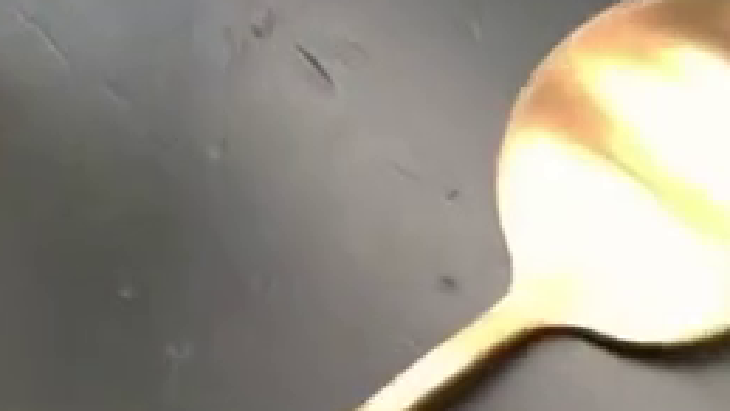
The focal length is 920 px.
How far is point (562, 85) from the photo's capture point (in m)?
0.125

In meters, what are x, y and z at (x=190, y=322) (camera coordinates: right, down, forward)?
(-0.026, 0.017, 0.131)

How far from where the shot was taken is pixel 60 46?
0.163 meters

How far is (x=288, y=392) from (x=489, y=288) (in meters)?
0.030

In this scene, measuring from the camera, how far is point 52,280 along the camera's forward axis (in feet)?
0.466

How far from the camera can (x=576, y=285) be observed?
0.375 ft

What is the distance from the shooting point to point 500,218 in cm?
12.3

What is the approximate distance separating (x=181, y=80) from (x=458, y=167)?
0.050 metres

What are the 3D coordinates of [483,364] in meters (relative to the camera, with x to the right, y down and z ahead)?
(0.014, 0.020, 0.114)

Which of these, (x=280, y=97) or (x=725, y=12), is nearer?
(x=725, y=12)

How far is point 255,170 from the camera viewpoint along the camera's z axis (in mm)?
139

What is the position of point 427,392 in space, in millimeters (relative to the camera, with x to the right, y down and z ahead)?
(8, 23, 114)

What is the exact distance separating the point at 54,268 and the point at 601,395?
8.5cm

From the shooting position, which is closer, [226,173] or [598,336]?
[598,336]

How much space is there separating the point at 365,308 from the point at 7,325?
0.060 metres

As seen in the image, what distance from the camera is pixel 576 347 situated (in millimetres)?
113

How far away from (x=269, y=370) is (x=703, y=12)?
71 mm

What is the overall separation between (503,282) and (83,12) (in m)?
0.093

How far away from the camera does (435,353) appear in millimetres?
116

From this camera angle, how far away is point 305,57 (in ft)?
0.474
